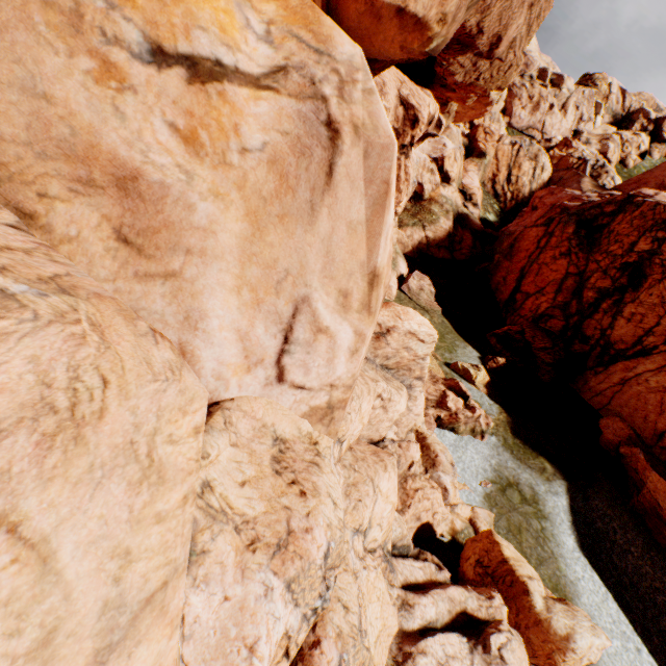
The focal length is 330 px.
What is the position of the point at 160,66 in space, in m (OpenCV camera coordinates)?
(-1.84, -2.85, 3.56)

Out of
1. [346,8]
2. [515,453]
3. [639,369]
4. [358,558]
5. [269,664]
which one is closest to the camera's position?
[269,664]

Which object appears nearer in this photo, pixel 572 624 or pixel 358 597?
pixel 358 597

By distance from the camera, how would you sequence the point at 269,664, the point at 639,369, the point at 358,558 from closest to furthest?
the point at 269,664
the point at 358,558
the point at 639,369

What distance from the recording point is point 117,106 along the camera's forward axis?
3555mm

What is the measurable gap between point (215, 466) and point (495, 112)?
6122 centimetres

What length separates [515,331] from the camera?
23.1 metres

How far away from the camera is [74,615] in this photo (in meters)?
1.72

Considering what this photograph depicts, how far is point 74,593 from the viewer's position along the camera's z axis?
174 cm

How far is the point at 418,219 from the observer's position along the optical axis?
102 ft

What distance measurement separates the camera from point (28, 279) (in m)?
2.63

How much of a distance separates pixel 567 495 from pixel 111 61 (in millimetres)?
20134

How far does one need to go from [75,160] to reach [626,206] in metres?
30.0

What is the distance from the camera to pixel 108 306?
118 inches

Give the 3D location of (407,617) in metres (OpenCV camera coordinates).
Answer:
(1.18, 4.52, 5.29)

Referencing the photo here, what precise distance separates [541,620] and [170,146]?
1225cm

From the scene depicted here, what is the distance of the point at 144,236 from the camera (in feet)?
12.3

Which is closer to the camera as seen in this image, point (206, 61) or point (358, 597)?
point (206, 61)

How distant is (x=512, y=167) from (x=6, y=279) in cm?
5211

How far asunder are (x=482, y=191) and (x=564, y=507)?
39.3 metres

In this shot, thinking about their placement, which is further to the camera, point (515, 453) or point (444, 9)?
point (515, 453)

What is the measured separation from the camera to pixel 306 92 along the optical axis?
3.92 meters

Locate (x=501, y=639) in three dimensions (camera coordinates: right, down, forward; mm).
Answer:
(2654, 4839, 5258)
